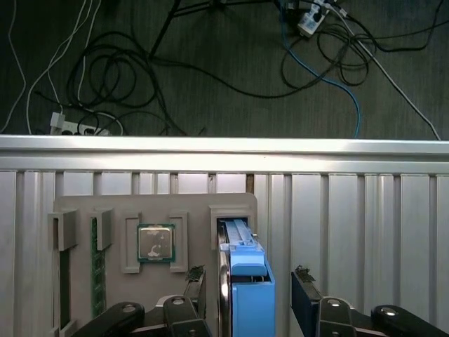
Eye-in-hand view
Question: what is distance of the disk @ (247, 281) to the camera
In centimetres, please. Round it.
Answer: 13

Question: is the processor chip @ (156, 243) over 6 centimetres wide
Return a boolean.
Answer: False

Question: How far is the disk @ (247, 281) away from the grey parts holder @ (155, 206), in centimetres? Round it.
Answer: 17

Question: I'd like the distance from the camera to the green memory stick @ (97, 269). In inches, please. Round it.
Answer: 10

